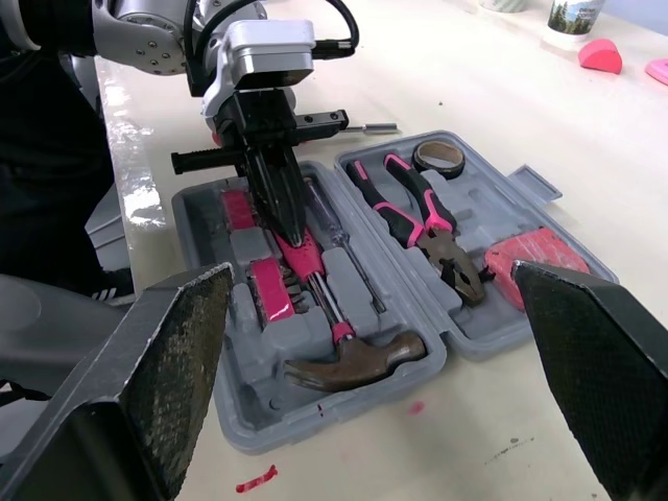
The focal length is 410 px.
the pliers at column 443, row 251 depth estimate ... 270 mm
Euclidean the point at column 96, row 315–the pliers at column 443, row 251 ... 323 mm
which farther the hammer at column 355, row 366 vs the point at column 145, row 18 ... The point at column 145, row 18
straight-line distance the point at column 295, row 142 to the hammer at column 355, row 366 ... 153 mm
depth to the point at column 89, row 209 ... 850 mm
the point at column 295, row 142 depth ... 276 mm
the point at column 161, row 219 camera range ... 312 mm
